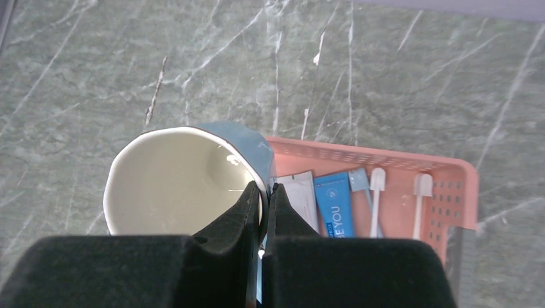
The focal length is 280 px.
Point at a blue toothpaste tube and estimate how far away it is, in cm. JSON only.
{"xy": [331, 186], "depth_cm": 34.7}
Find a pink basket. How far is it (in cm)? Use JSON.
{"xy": [449, 208], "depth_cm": 28.8}
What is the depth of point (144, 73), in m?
0.414
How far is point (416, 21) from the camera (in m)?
0.371
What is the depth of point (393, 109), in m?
0.363
